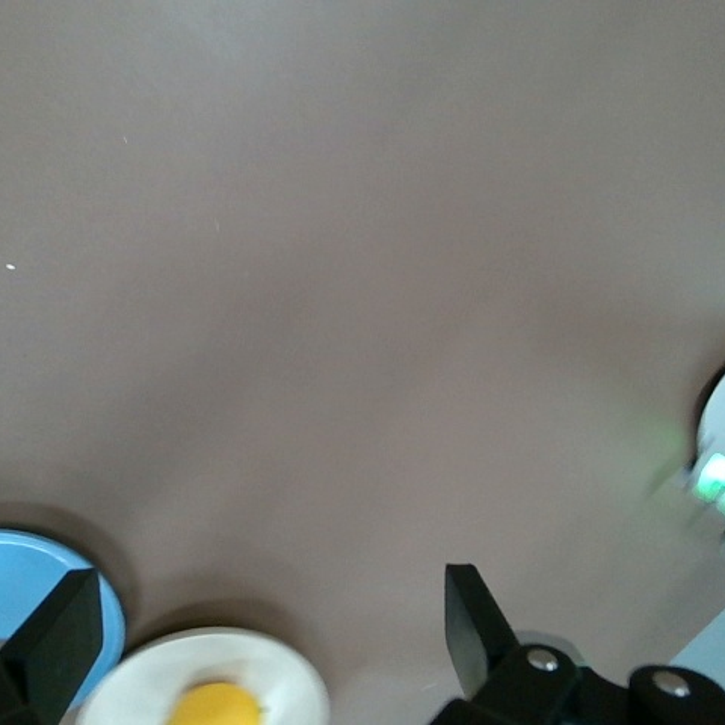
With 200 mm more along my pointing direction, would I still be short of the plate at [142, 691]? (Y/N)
Y
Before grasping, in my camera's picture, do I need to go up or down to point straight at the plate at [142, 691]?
Down
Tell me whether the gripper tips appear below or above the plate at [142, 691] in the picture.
Above
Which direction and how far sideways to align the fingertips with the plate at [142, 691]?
Left: 134 mm
